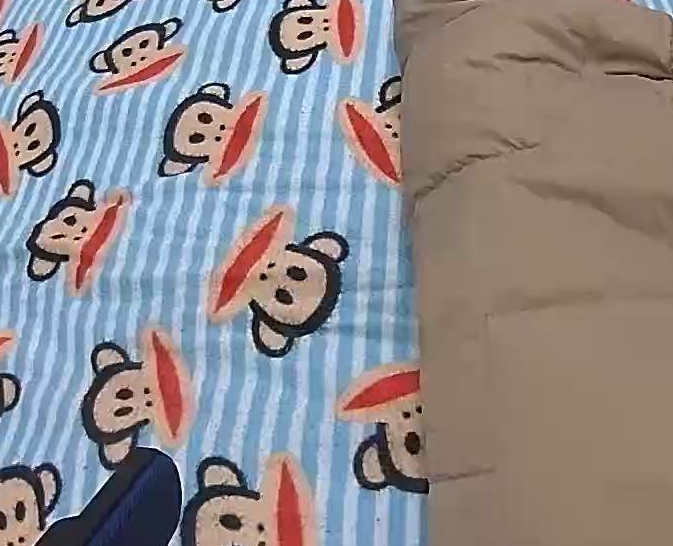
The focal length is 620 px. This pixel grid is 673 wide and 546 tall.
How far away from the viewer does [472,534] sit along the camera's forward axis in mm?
202

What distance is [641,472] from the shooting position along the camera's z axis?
17.9cm

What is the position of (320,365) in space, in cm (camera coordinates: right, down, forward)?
(-0.9, 5.0, 33.1)

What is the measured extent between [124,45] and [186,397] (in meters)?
0.29

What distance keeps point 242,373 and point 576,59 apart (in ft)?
0.78

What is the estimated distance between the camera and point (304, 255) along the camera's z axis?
1.153 ft

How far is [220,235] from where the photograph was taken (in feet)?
1.20

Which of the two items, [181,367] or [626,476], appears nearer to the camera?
[626,476]

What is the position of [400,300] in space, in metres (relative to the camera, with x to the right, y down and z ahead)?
(0.035, 0.015, 0.337)

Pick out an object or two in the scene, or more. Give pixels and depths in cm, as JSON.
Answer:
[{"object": "blue striped monkey-print blanket", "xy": [109, 213], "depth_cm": 38.4}, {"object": "tan padded jacket", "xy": [638, 283], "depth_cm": 20.8}]

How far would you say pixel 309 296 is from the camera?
34.5 centimetres

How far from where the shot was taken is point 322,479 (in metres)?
0.29

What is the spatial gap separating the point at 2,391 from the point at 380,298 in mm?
244

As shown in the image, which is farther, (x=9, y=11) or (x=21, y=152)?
(x=9, y=11)

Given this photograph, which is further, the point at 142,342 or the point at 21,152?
the point at 21,152

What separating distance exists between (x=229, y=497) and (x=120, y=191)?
0.692ft

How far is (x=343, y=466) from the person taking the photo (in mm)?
296

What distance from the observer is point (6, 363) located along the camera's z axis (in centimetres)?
35.3
